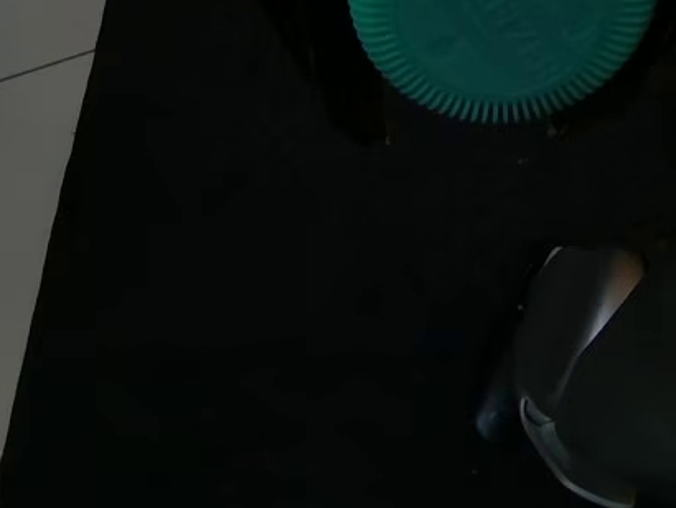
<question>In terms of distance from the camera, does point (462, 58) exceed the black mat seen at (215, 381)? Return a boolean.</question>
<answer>False</answer>
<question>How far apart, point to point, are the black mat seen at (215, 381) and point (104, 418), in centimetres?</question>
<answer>10.1</answer>
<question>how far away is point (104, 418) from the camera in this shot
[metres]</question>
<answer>0.605</answer>
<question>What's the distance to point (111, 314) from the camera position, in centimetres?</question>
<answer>63.4</answer>
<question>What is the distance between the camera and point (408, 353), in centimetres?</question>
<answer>57.5</answer>
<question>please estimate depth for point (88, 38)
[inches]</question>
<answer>29.4</answer>
